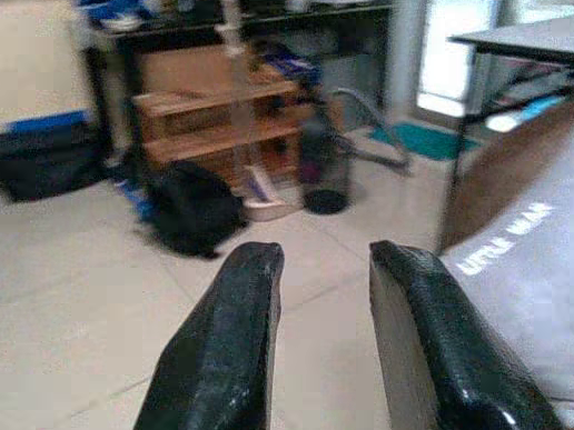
how much further back is the spot at pixel 535,326 compared to the spot at pixel 237,260
Give it in cm. Just the number. 44.7
camera to the spot at pixel 33,428 distance pls
Give it in cm. Just the number. 101.0
Is the spot at pixel 528,227 more than 100 centimetres from where the picture was taken? Answer yes or no. No
